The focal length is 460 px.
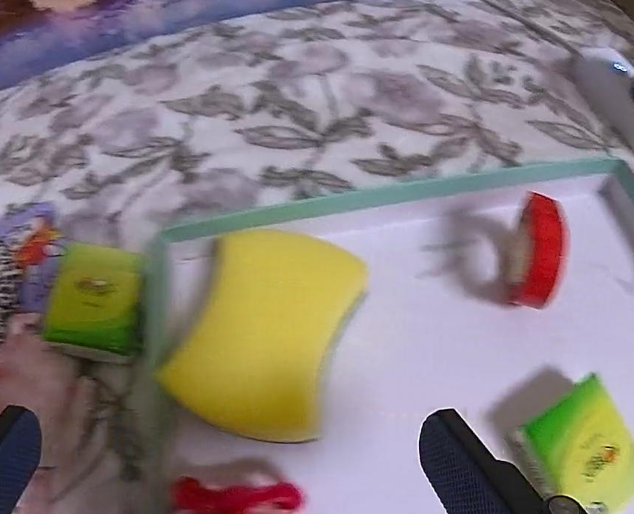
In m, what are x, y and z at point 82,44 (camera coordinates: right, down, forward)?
(-0.248, -0.243, 0.418)

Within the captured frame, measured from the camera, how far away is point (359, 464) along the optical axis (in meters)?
0.193

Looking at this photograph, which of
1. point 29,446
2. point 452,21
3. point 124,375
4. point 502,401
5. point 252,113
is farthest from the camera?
point 452,21

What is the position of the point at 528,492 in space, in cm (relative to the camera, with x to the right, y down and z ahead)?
(4.4, 4.5, 7.5)

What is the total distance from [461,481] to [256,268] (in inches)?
5.88

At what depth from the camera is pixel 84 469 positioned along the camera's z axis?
0.198 metres

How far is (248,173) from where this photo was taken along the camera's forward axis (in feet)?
0.978

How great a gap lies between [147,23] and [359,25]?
0.220 meters

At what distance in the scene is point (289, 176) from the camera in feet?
0.962

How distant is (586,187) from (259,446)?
25.2 cm

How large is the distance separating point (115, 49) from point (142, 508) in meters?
0.452

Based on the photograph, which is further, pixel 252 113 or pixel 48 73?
pixel 48 73

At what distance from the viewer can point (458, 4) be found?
15.89 inches

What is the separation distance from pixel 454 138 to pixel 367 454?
0.697ft

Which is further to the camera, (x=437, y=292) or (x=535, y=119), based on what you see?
(x=535, y=119)

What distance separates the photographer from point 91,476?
0.643 feet

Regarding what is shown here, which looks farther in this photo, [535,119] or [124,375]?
[535,119]

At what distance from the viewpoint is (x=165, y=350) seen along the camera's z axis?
215 millimetres

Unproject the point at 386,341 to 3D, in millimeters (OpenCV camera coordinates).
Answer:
(36, 41, 225)

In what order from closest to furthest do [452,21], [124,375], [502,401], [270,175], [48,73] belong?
[502,401] → [124,375] → [270,175] → [452,21] → [48,73]

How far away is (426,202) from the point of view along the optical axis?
253mm

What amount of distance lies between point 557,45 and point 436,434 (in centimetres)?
40.1

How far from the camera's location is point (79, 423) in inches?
8.38
